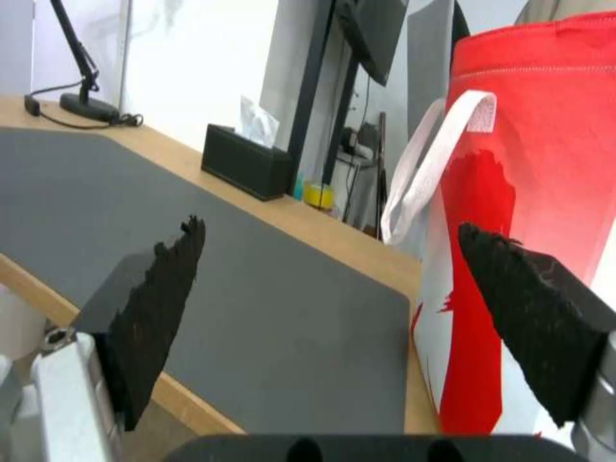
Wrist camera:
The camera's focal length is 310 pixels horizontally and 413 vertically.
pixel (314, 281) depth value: 540 mm.
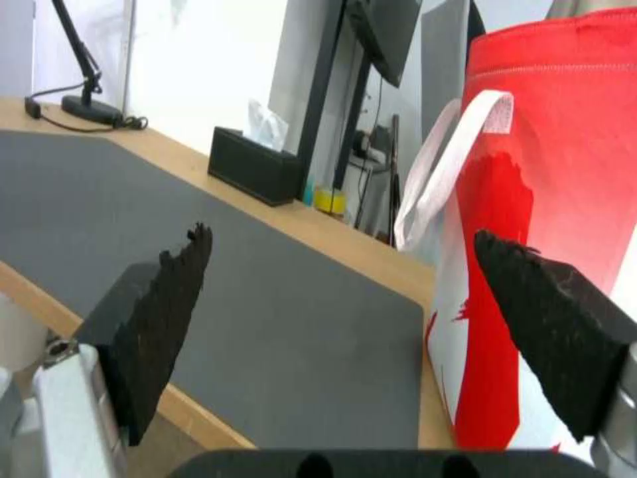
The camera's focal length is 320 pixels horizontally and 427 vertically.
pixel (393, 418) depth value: 364 mm.
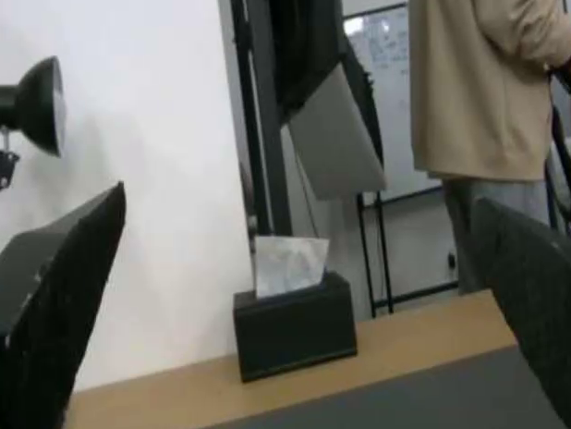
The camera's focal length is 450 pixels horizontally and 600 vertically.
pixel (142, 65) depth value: 867 mm.
